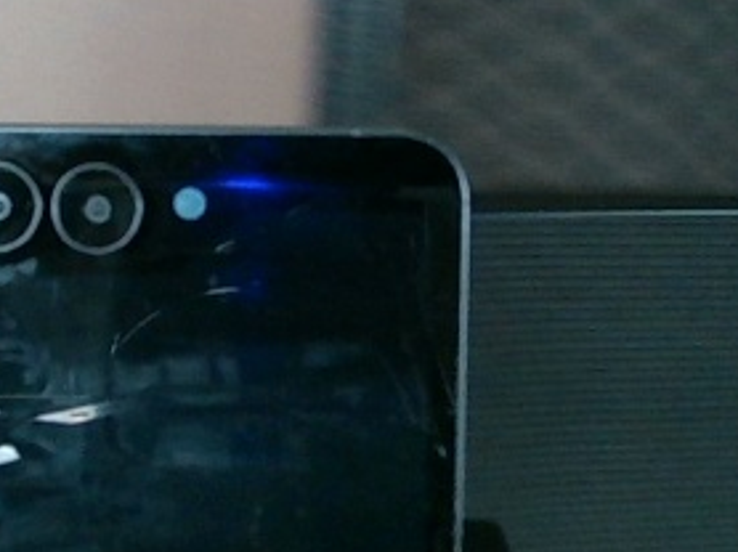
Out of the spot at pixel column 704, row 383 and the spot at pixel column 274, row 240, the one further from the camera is the spot at pixel column 704, row 383.
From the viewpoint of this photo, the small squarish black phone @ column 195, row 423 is 6 inches away.
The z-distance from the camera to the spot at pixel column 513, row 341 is 16 inches.
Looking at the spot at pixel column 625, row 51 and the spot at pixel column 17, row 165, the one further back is the spot at pixel column 625, row 51.
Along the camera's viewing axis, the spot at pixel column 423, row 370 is 6 inches out.
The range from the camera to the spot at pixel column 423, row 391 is 6 inches.
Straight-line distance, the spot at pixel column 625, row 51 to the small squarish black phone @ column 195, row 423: 12 inches.
